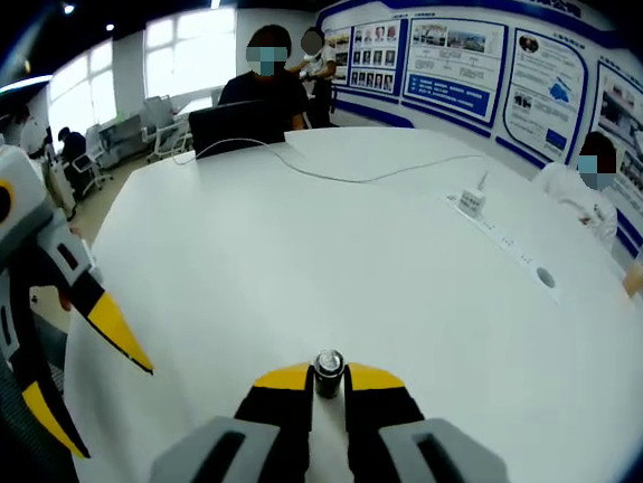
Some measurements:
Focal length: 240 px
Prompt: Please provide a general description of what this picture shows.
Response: A robot's grippers with yellow-tipped fingers are positioned over a large white table in an office-like room, with one gripper holding a small cylindrical metallic object and several people in the background.

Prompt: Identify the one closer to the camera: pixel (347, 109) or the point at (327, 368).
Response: The point at (327, 368), it seems.

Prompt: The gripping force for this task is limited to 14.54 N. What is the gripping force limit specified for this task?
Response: 14.54 N

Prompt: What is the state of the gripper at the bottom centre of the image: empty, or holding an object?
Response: Holding an object

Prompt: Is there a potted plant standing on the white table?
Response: No, there is no potted plant on the table.

